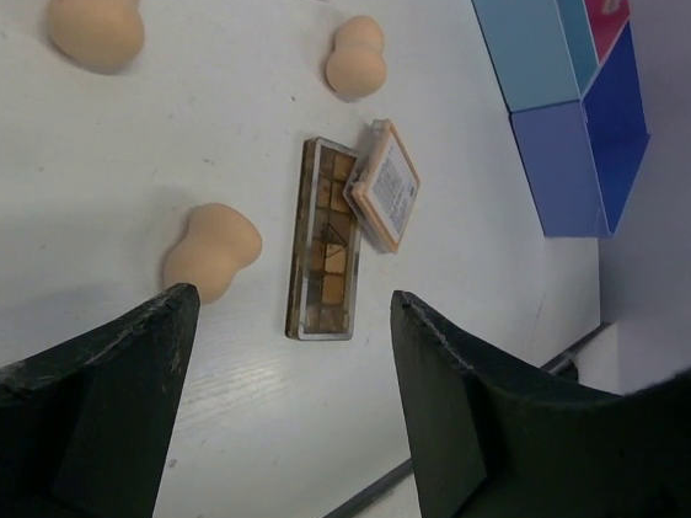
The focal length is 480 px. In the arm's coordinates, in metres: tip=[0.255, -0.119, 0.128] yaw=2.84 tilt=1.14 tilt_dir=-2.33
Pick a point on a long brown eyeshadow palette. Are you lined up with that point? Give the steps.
Long brown eyeshadow palette: at (327, 238)
Spot straight below the gripper: (130, 291)
Error right in the image: about 0.128 m
Error up in the image: about 0.033 m
Image right, in the arm's axes = (cos(yaw), sin(yaw)) = (cos(2.84), sin(2.84)) = (-0.955, 0.297)
Image up, in the arm's axes = (-sin(yaw), cos(yaw)) = (-0.297, -0.955)
Move = error right * image right + error up * image up = 0.128 * (-0.955, 0.297) + 0.033 * (-0.297, -0.955) = (-0.132, 0.007) m
New position = tip + move = (0.255, -0.119) + (-0.132, 0.007) = (0.123, -0.112) m
Distance to move = sqrt((-0.132)^2 + 0.007^2) = 0.132 m
Lined up (within 0.02 m)? 0.132 >= 0.02, so no
